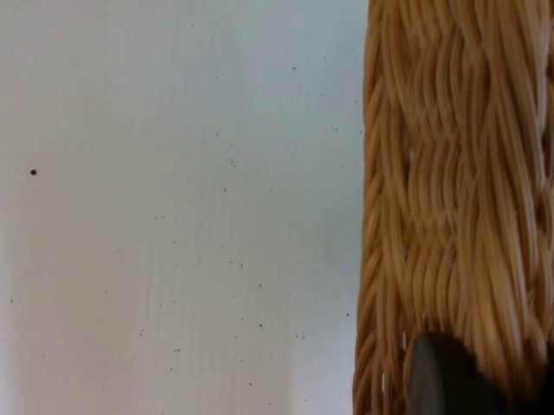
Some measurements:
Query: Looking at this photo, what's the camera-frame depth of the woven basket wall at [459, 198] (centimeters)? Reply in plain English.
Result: The woven basket wall at [459, 198] is at a depth of 10.6 cm.
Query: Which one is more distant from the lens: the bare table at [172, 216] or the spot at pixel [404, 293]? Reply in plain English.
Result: Checking the bare table at [172, 216] against the spot at pixel [404, 293], the farther from the camera turns out to be the bare table at [172, 216].
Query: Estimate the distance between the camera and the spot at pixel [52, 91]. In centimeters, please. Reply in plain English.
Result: From the lens, the spot at pixel [52, 91] is about 23.6 cm away.
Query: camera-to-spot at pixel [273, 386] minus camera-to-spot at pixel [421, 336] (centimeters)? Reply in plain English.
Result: The depth of the spot at pixel [273, 386] exceeds that of the spot at pixel [421, 336] by 16.7 cm.
